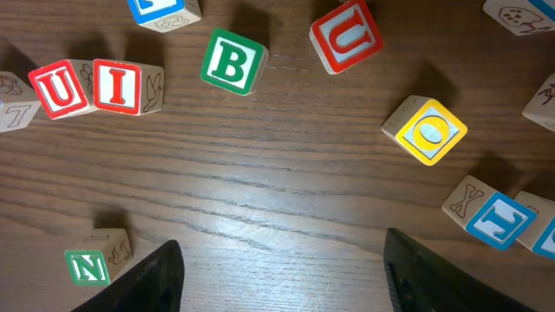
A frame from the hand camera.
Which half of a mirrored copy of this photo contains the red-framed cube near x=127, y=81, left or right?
Right
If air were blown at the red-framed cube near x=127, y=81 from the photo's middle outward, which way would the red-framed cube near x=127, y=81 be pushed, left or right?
Left
